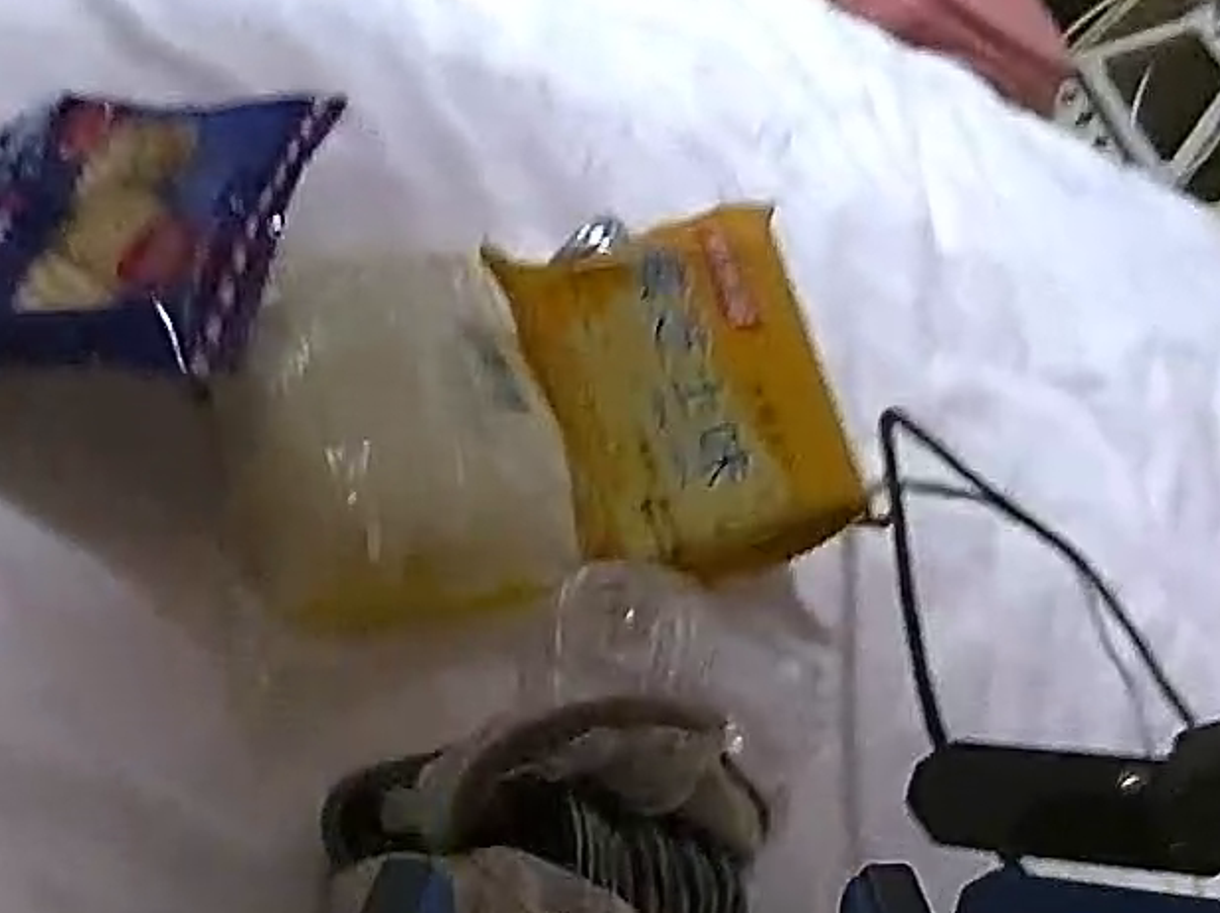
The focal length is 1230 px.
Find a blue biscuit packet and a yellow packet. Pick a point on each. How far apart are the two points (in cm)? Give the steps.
Blue biscuit packet: at (113, 230), depth ≈ 20.2 cm
Yellow packet: at (675, 354), depth ≈ 28.3 cm
Difference across the image ≈ 10.5 cm
Depth difference = 28.3 − 20.2 = 8.1 cm
Total distance = √(difference across the image² + depth difference²) = √(10.5² + 8.1²) = 13.3 cm
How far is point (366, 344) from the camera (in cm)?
23.5
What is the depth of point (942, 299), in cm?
42.7
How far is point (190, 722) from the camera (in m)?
0.204
